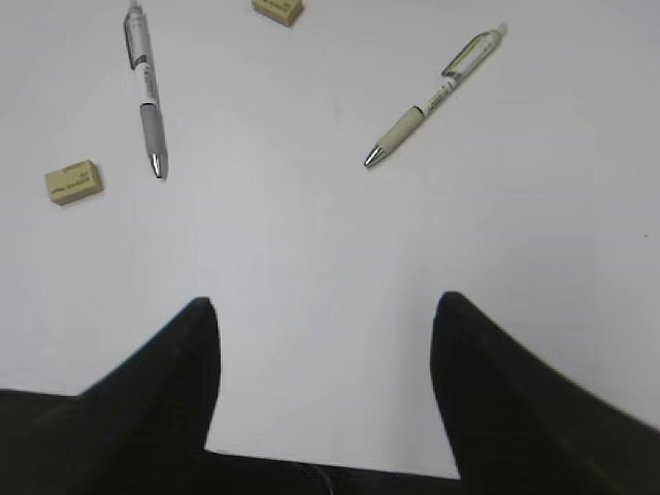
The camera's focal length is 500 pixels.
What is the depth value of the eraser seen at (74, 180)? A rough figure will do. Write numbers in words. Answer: thirty-five centimetres
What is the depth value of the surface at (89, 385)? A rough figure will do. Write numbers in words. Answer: thirty-three centimetres
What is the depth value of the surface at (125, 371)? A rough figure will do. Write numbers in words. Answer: nine centimetres
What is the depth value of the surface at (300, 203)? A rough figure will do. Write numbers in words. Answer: thirty-five centimetres
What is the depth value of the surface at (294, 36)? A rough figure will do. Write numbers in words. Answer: thirty-eight centimetres
